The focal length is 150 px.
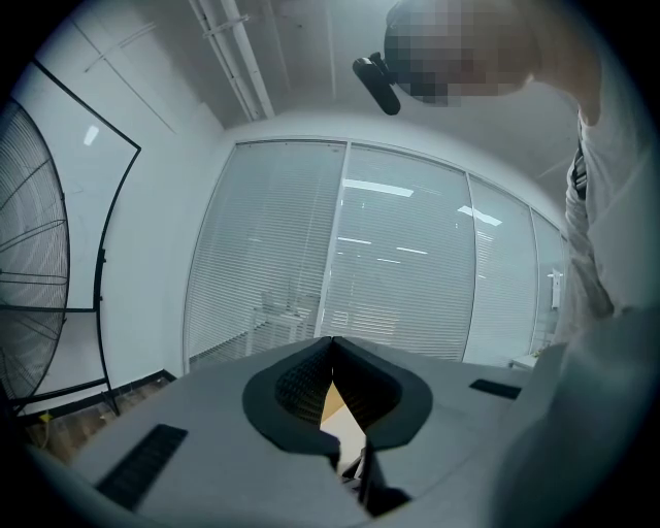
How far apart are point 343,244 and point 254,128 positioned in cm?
170.3

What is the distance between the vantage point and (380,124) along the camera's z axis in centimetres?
128.2

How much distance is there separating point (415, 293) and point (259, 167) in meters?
1.667

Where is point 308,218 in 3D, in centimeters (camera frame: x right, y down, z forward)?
(-15.8, -33.2, 111.9)

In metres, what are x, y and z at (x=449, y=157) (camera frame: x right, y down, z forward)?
(1.238, -1.104, 1.202)

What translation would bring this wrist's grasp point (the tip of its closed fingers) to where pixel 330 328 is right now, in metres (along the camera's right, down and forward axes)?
(-0.007, 0.386, 0.883)

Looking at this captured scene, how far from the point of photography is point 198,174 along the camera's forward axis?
1.163 metres

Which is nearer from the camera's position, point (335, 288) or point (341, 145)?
point (335, 288)

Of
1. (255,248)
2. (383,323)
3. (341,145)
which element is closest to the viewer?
(383,323)

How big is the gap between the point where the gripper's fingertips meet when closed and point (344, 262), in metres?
0.955

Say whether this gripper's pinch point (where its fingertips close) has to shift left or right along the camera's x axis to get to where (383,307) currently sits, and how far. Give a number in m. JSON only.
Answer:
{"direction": "right", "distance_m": 0.351}

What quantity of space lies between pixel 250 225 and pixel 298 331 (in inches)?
34.54

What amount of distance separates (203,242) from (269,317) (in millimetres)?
873

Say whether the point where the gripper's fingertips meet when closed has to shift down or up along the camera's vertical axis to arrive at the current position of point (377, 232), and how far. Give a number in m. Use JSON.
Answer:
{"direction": "up", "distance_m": 0.273}

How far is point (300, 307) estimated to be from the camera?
3.337 feet

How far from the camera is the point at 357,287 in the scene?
1032mm

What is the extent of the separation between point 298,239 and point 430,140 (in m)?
1.739

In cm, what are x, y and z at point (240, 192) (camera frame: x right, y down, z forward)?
(-78.0, -61.7, 118.3)

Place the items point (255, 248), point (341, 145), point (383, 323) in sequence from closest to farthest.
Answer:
point (383, 323), point (255, 248), point (341, 145)

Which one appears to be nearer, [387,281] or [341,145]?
[387,281]

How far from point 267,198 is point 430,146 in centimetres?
168.8

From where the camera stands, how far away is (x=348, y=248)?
1073 millimetres

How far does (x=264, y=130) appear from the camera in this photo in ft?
4.291

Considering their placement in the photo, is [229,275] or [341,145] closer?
[229,275]

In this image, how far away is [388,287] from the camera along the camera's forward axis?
1027 millimetres

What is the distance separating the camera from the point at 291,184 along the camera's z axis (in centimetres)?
117.5

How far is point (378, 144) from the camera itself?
1.197 m
